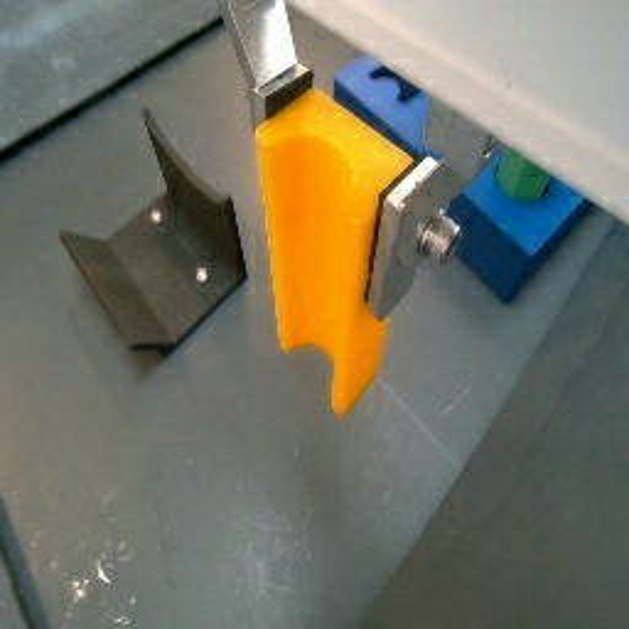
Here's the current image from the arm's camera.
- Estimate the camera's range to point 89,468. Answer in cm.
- 28 cm
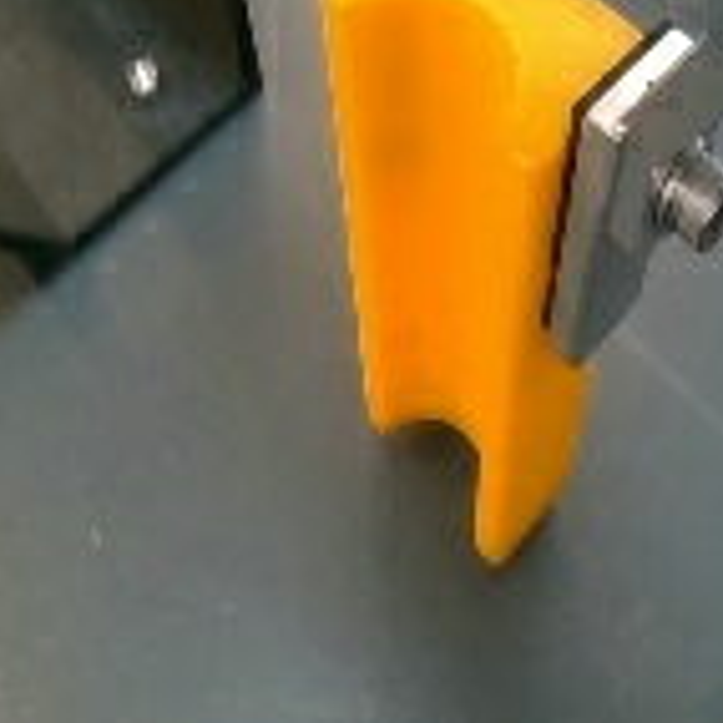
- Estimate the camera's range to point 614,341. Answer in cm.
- 22 cm
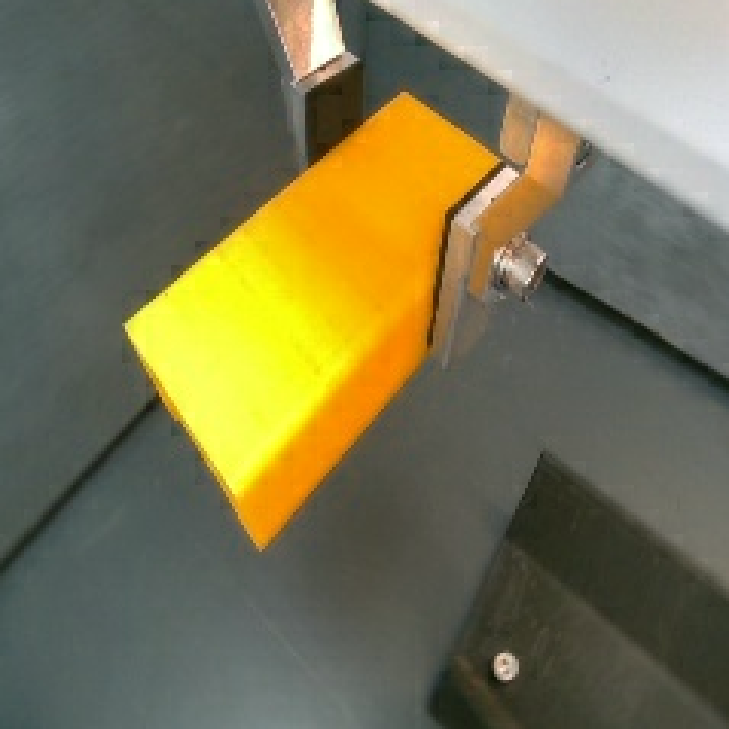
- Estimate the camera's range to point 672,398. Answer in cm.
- 30 cm
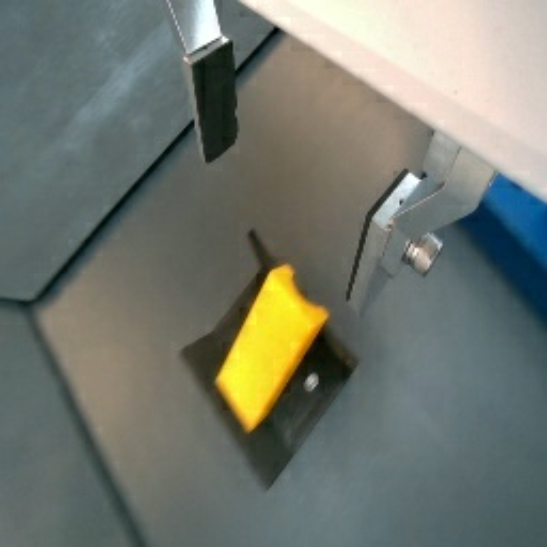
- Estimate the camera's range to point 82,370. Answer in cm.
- 36 cm
